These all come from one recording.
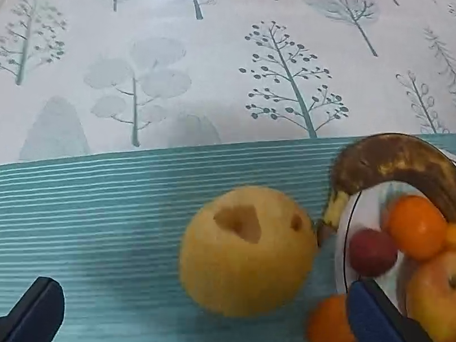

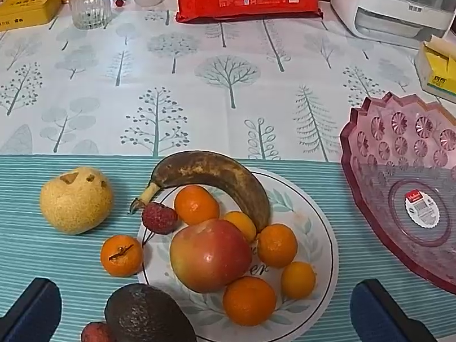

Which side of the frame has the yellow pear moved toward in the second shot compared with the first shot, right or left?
Left.

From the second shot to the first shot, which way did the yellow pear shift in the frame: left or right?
Right.

